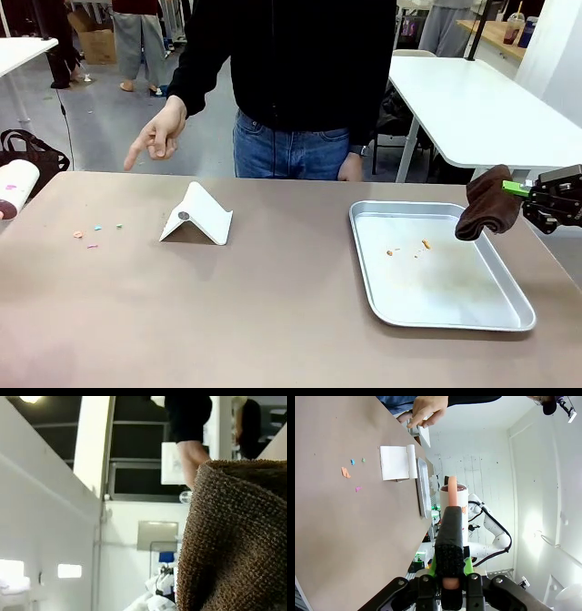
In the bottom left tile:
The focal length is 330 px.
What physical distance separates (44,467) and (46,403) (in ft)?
8.278

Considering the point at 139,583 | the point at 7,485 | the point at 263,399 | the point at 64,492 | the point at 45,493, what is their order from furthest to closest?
the point at 139,583
the point at 64,492
the point at 45,493
the point at 7,485
the point at 263,399

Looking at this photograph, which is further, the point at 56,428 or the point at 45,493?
the point at 56,428

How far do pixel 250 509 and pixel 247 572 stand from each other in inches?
0.81

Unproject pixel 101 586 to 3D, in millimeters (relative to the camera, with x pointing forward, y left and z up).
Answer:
(5514, 715, -1372)

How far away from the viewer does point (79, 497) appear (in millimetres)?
4953

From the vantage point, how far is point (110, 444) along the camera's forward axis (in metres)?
5.791

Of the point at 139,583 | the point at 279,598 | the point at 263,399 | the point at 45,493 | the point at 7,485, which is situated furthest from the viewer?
the point at 139,583

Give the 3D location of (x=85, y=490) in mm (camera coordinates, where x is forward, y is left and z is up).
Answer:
(5189, 902, 209)

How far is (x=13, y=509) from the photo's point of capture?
3.023 metres

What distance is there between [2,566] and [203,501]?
3.004 metres

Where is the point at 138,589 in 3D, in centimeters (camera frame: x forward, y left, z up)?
(548.5, 10.7, -141.7)

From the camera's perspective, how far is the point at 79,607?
4.792 metres

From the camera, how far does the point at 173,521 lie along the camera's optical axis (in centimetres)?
561.6

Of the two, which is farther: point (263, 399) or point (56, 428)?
point (56, 428)

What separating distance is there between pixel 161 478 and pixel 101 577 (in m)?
1.917

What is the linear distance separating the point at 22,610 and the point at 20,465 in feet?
4.588

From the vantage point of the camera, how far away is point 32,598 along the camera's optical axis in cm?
331.6

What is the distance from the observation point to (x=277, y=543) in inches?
3.88

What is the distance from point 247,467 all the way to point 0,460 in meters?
2.970

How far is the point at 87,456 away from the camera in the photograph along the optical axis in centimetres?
559.1

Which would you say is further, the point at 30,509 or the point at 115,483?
the point at 115,483

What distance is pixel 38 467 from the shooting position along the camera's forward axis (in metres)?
3.539
